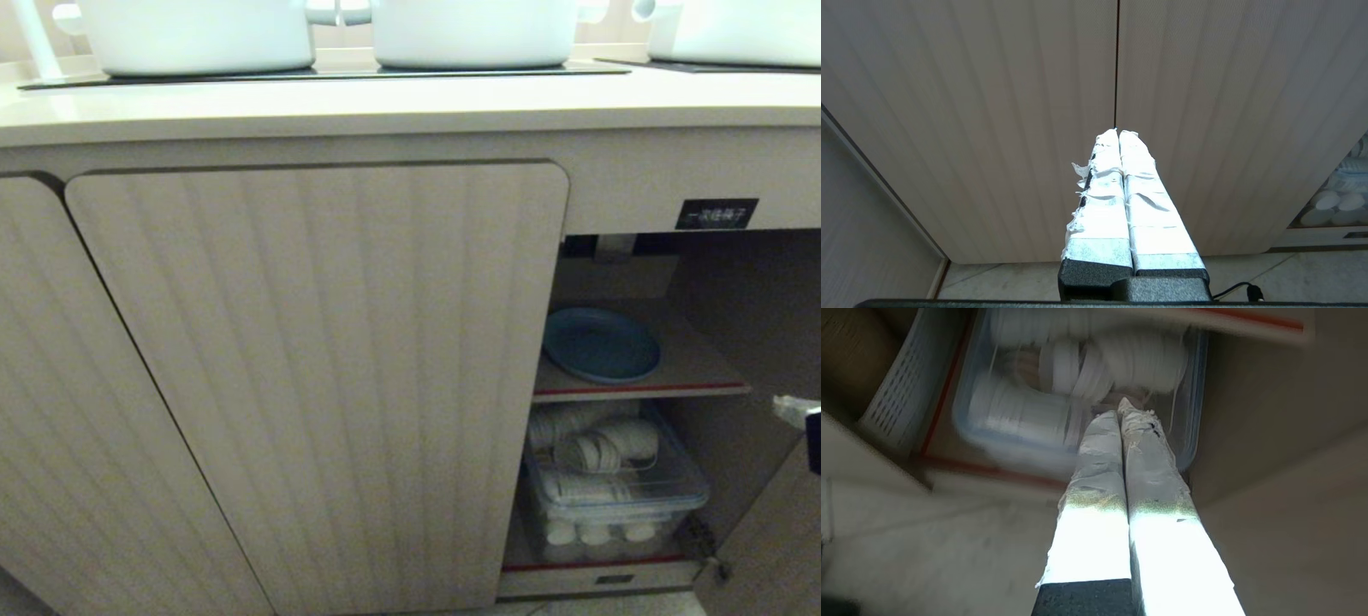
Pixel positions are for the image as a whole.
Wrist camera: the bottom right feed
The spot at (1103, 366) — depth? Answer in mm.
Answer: 522
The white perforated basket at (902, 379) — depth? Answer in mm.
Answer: 553
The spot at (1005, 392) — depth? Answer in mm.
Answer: 501
